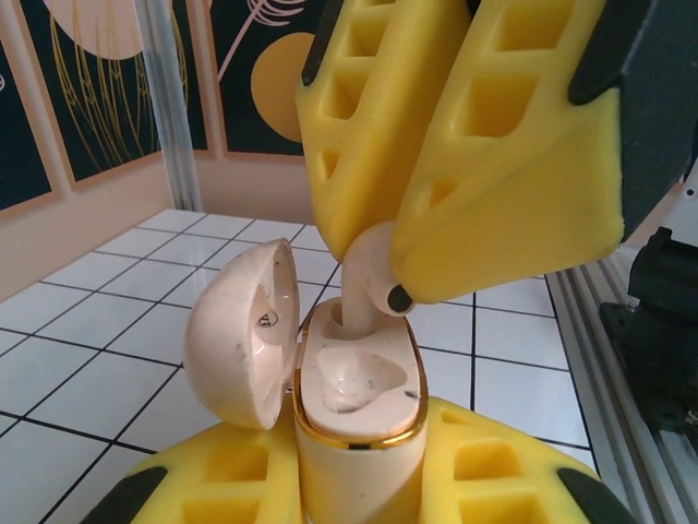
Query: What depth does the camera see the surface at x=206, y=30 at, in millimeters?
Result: Close to 742 mm.
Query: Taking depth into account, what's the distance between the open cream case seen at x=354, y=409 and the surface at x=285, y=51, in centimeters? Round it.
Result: They're about 77 cm apart.
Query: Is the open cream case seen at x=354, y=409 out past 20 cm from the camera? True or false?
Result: False
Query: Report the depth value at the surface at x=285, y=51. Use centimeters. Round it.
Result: 73 cm, roughly.
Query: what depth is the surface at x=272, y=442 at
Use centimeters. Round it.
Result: 7 cm from the camera.
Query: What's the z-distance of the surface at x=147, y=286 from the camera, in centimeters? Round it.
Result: Roughly 60 cm from the viewpoint.
